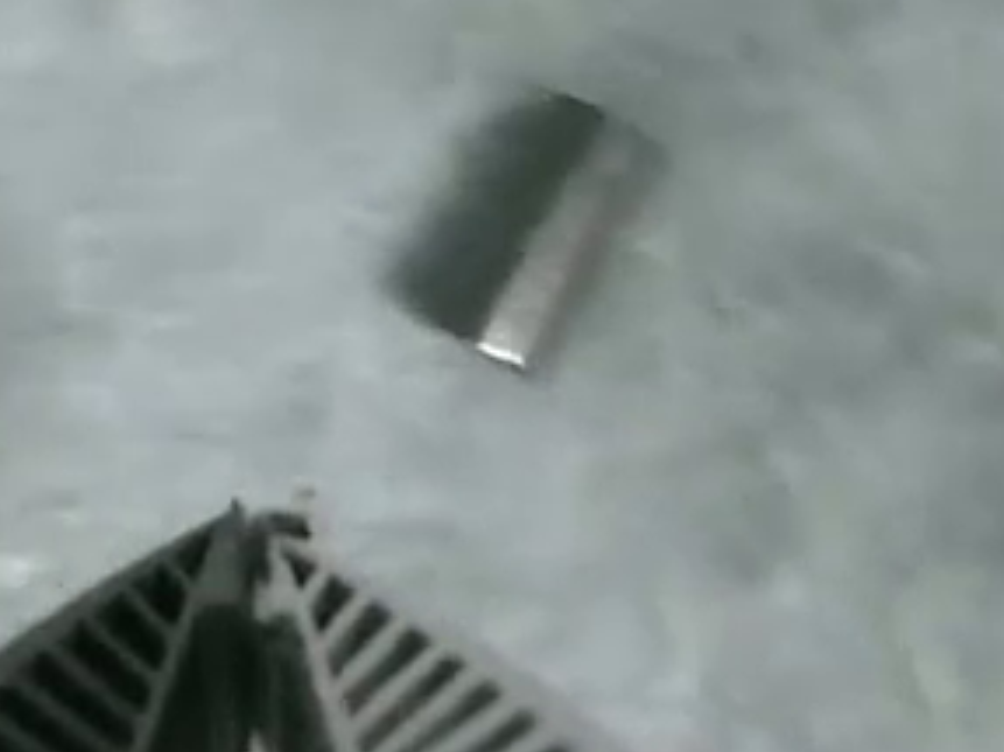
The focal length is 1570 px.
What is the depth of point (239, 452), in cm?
21.3
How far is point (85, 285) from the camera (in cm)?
21.8
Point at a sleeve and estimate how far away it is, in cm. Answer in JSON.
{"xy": [526, 225], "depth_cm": 20.6}
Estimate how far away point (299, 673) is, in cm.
11.1
